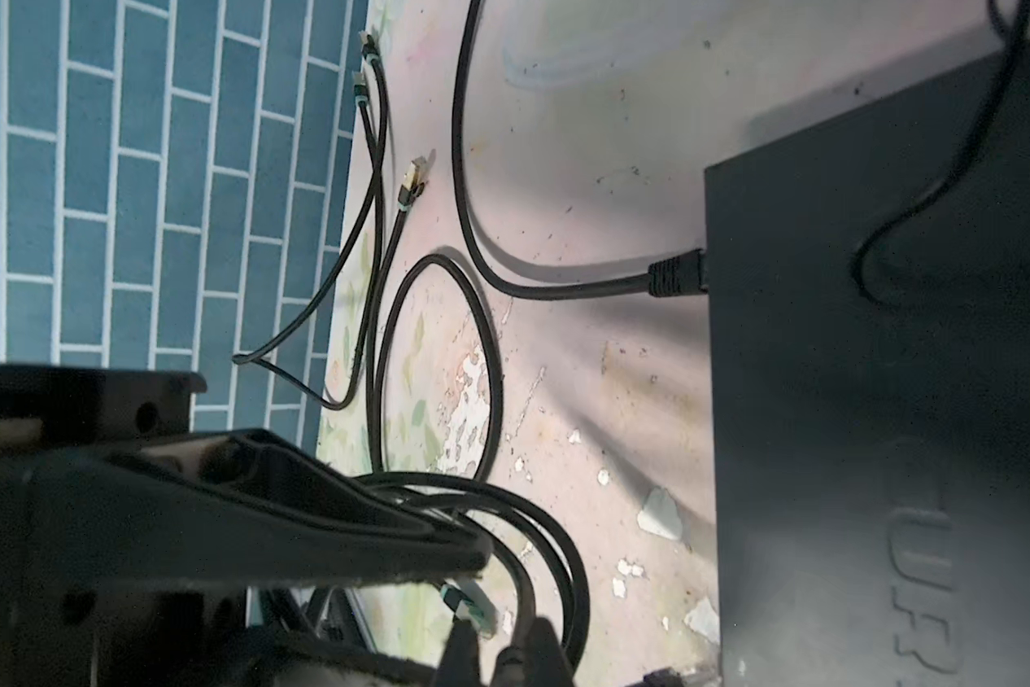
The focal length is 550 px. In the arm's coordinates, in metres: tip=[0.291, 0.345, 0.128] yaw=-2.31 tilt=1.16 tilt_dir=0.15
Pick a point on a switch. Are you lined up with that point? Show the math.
Switch: pixel (969, 497)
Going straight down, the gripper lands at: (794, 576)
Error right in the picture ≈ 0.038 m
Error up in the picture ≈ 0.022 m
Picture right, in the arm's axes = (cos(yaw), sin(yaw)) = (cos(-2.31), sin(-2.31)) = (-0.674, -0.739)
Picture up, in the arm's axes = (-sin(yaw), cos(yaw)) = (0.739, -0.674)
Move = error right × picture right + error up × picture up = 0.038 × (-0.674, -0.739) + 0.022 × (0.739, -0.674) = (-0.009, -0.043) m
New position = tip + move = (0.291, 0.345) + (-0.009, -0.043) = (0.282, 0.302) m
Distance to move = √((-0.009)² + (-0.043)²) = 0.044 m
Lined up (within 0.02 m)? 0.044 ≥ 0.02, so no
